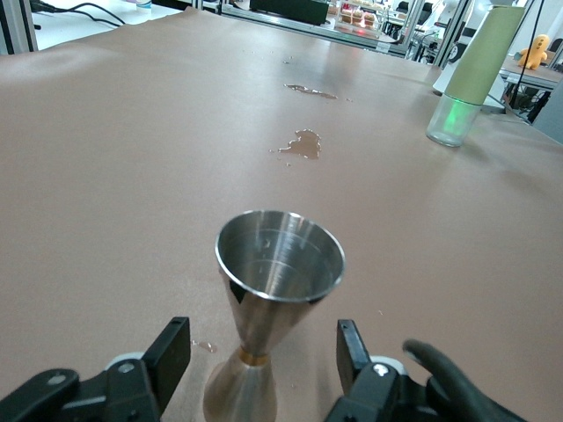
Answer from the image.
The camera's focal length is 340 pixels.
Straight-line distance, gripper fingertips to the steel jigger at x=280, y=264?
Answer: It's 0.047 m.
